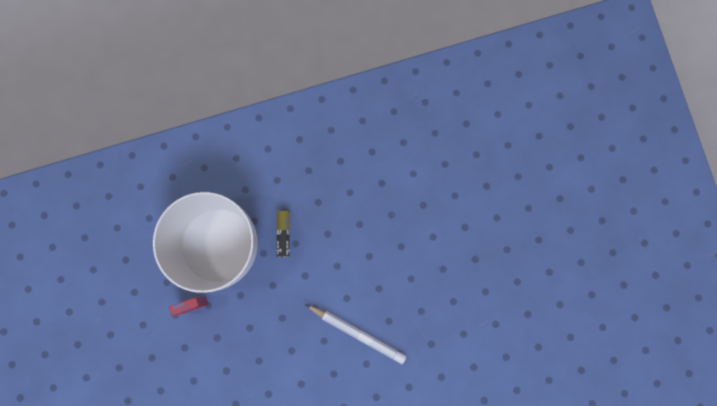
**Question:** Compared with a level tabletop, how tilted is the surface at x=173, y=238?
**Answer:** about 80 deg

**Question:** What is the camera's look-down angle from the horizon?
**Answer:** about 84 deg

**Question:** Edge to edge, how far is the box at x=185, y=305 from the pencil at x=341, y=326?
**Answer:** about 10.3 cm

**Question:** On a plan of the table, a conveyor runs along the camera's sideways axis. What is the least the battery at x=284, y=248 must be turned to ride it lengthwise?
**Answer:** about 90 deg

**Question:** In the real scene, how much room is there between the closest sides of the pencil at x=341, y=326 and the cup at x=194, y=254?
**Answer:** about 7.1 cm

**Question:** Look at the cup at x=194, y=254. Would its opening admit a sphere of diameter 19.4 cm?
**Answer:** no

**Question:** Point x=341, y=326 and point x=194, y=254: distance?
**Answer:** about 17.6 cm

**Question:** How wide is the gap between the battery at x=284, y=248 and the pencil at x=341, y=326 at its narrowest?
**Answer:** about 5.3 cm

